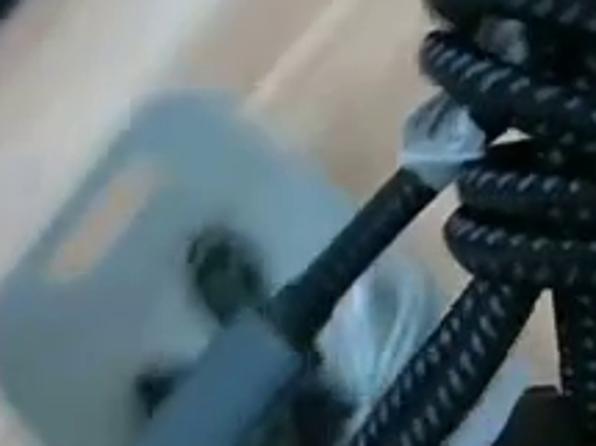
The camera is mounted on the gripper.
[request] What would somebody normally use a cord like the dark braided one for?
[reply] Carrying power or data, if it's a cable.
[request] What is the distance between the camera and the point @ (x=87, y=272)? No need to be exact.
[reply] 39 centimeters.
[request] Tell me the distance between the camera and the point at (x=115, y=375). No need to be exact.
[reply] 41 centimeters.
[request] Depth estimate for the point at (x=577, y=422), please. No need to be exact.
[reply] 9 centimeters.
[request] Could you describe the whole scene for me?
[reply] A bundle of black braided cord with light flecks fills the right side, with a clear plastic-like wrap around part of it. Behind it is a blurry, pale blue-grey flat item with rounded corners and a slot-shaped opening, along with some dark, indistinct shapes. Everything is seen against a light beige background.
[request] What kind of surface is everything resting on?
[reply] It looks like a pale, beige or light wood-coloured surface, though it's blurry.
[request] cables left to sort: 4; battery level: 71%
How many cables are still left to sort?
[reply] There are 4 cables left to sort.
